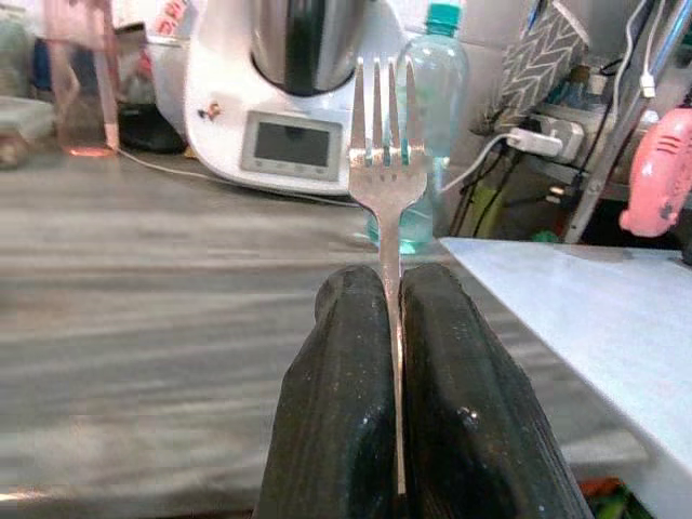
What's the distance to point (595, 197) from the camera position?
57.8 cm
Tell which is farther away: the fork at (387, 190) or point (223, 380).
point (223, 380)
Is point (107, 278) more in the foreground than point (591, 446)? Answer yes or no.
no
Point (261, 327) — depth?
29.2 cm
